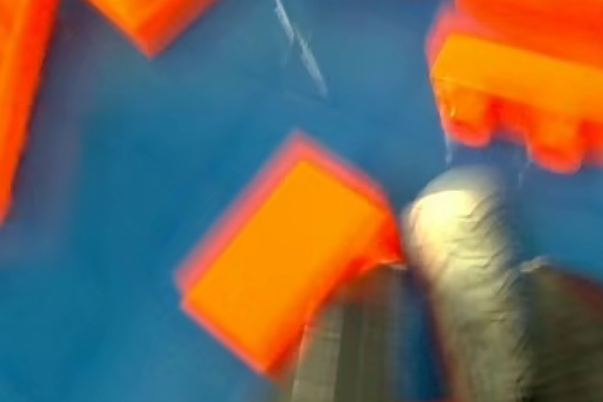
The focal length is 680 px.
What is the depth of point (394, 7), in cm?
15.3
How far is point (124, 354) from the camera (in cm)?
13.4
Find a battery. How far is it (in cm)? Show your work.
Pixel: (480, 330)
Opposite edges: (441, 348), (524, 331)
Apparent size = √((524 - 441)² + (348 - 331)²) = 85 px
Physical size ≈ 1.3 cm
Distance from the camera = focal length × physical size / apparent size = 680 × 1.3 / 85 = 10.4 cm
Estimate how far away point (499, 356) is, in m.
0.10
